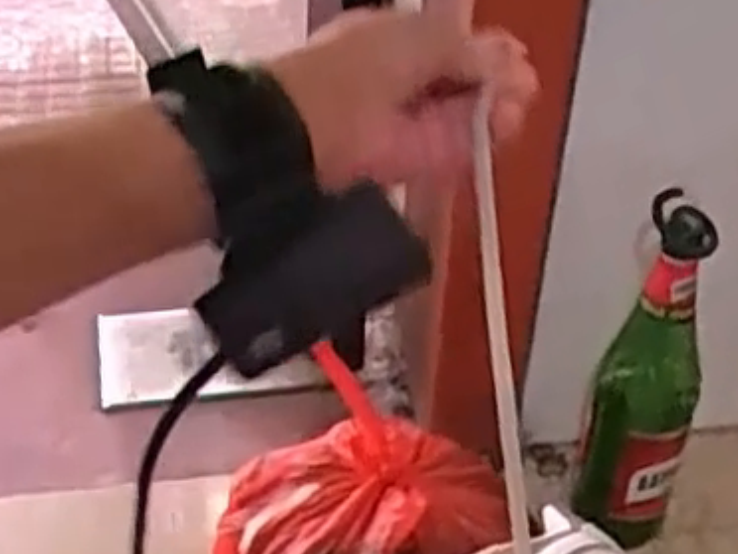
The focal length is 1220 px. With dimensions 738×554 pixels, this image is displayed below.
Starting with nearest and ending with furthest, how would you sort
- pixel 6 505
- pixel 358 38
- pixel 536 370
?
pixel 358 38, pixel 6 505, pixel 536 370

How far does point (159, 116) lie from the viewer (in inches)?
14.17

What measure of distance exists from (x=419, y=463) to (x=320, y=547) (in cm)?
10.2

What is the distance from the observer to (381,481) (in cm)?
84.5

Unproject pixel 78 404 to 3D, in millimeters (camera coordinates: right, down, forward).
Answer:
(-248, 108, 1030)

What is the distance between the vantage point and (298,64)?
0.436 metres

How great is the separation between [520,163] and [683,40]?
0.474ft

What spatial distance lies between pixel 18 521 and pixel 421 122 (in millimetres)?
559

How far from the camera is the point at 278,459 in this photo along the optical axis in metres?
0.878

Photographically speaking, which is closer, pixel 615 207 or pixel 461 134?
pixel 461 134

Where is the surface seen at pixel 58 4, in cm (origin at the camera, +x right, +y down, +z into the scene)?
(-43.2, -37.9, 168.3)

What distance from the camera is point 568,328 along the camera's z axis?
1.000 metres

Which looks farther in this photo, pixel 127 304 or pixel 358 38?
pixel 127 304

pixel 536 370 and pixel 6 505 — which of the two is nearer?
pixel 6 505

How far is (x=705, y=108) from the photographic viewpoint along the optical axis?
92.9cm

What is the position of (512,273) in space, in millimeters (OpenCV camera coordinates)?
(114, -3, 982)

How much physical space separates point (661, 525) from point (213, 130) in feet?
2.208

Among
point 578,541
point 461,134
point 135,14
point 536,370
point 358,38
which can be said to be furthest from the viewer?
point 135,14

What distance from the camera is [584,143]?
3.010 ft

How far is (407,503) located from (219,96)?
50.8 centimetres

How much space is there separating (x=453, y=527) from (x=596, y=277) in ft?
0.847

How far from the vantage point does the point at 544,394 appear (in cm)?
101.1

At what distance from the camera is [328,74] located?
1.461 ft
